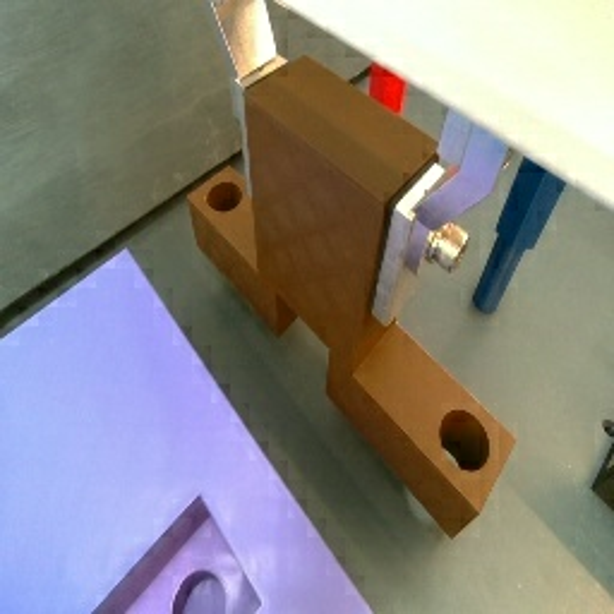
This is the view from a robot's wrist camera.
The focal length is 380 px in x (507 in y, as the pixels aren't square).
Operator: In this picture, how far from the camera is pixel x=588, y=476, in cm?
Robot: 18.3 cm or so.
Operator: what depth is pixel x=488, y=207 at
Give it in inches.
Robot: Around 10.7 in.
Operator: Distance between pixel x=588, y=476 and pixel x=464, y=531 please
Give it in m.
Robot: Around 0.069 m, point to point.
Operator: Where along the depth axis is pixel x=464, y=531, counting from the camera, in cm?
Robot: Estimated at 17.2 cm.
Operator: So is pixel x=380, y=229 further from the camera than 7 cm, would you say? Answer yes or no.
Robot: Yes.
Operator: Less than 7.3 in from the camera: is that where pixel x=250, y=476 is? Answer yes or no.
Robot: Yes.
